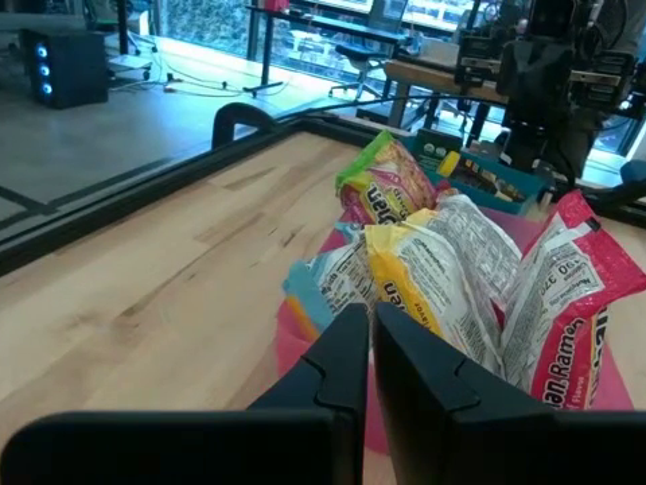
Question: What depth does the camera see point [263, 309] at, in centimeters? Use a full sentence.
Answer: The z-distance from the camera to point [263, 309] is 33.8 cm.

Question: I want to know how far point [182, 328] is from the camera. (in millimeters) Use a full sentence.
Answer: The depth of point [182, 328] is 306 mm.

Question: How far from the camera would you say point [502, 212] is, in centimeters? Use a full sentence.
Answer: The range from the camera to point [502, 212] is 44.6 cm.

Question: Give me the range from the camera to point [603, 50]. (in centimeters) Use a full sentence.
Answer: In this image, the depth of point [603, 50] is roughly 47.5 cm.

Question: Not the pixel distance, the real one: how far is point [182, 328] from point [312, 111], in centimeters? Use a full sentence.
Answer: A string stretched from point [182, 328] to point [312, 111] would measure 60.2 cm.

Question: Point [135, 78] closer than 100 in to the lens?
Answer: Nope.

